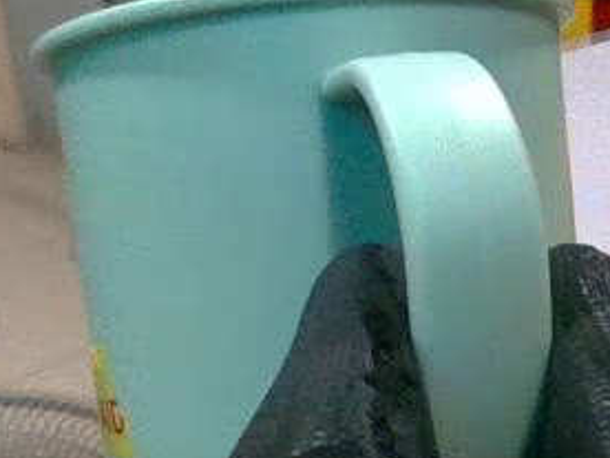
measured distance the surface at 547,80 to the surface at 270,40	2 inches
estimated depth of the surface at 230,341	5 inches
farther object (the surface at 242,113 | the surface at 401,184)	The surface at 242,113
the surface at 270,40 depth estimate	4 inches
the surface at 195,386 z distance from camera	5 inches
camera-to-surface at 547,80 distance	5 inches
the surface at 242,113 → the surface at 544,14 length	2 inches
the surface at 544,14 distance to camera	5 inches
